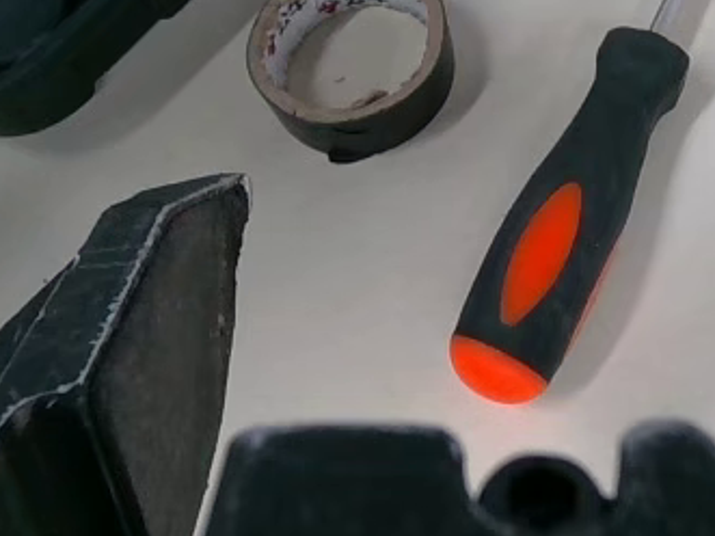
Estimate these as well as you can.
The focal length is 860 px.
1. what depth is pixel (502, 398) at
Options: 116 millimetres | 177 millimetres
177 millimetres
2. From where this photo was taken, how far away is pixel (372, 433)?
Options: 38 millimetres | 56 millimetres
56 millimetres
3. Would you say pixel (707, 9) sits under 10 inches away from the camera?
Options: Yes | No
Yes
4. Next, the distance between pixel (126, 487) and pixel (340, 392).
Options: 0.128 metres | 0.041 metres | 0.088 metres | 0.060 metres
0.128 metres
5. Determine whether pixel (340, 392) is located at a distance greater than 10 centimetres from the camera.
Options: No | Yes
Yes
